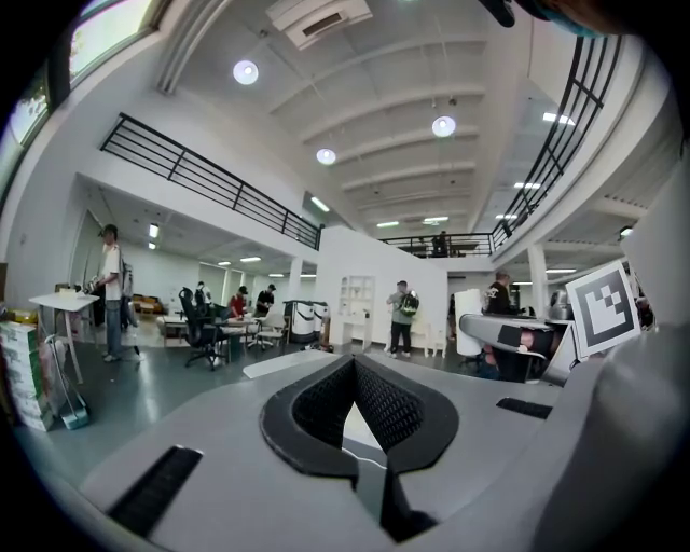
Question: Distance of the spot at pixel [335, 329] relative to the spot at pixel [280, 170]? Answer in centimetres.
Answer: It's about 478.8 cm.

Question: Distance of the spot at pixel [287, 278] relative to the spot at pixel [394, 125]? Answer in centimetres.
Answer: It's about 802.9 cm.

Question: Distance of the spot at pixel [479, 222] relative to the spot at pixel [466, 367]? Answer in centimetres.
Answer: It's about 657.1 cm.

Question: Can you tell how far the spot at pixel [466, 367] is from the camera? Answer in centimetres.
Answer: Approximately 245.4 cm.

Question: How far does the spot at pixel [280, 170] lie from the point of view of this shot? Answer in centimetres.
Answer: Close to 412.7 cm.

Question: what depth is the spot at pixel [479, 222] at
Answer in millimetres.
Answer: The depth is 6047 mm.

